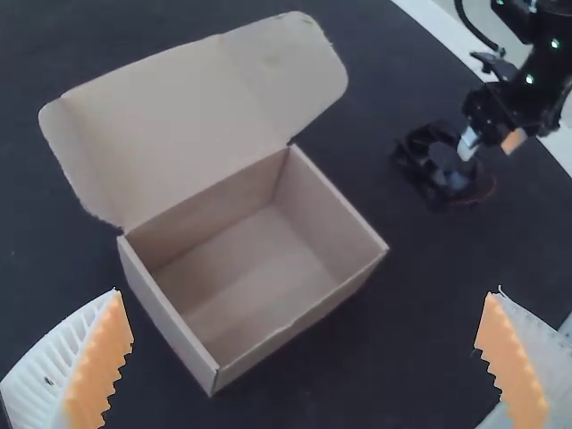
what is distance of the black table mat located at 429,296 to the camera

about 489 mm

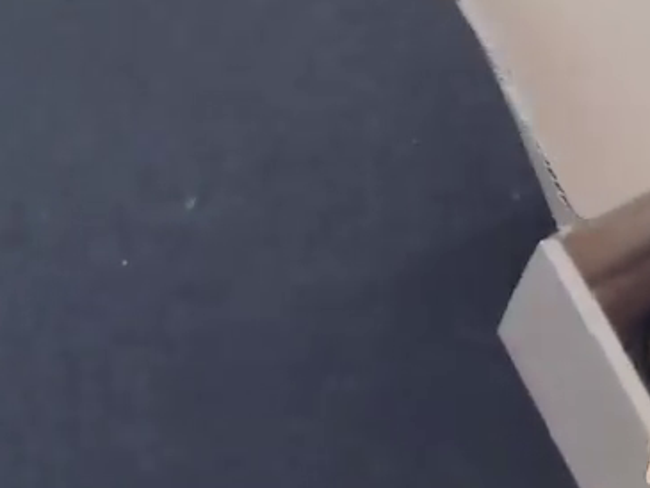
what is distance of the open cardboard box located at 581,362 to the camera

about 302 mm

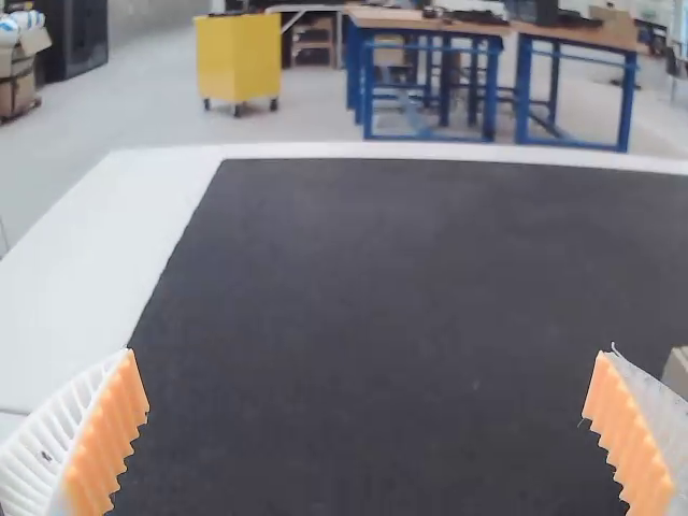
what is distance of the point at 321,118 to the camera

about 4267 mm

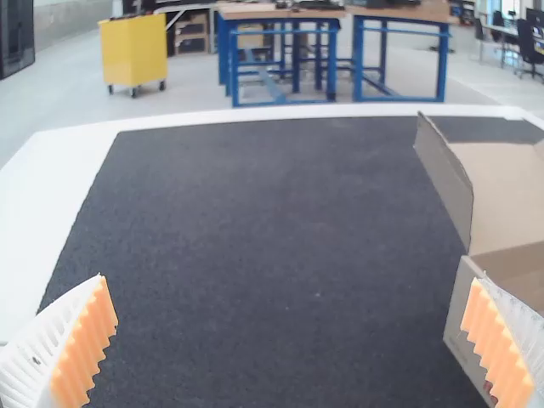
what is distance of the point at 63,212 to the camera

about 605 mm

